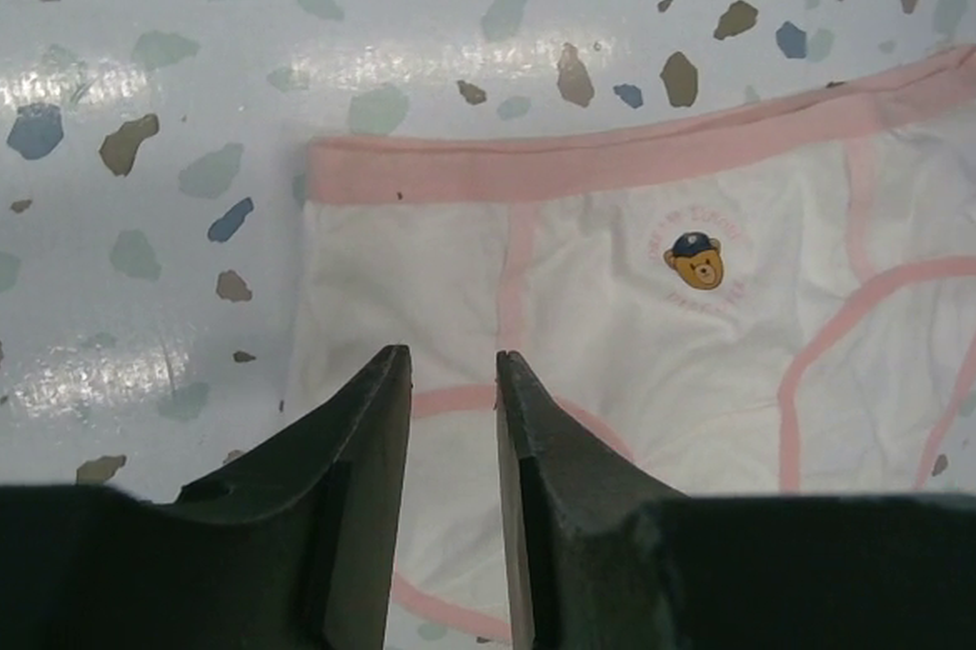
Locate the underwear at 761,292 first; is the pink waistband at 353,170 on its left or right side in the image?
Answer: left
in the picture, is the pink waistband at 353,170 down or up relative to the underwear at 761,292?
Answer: up
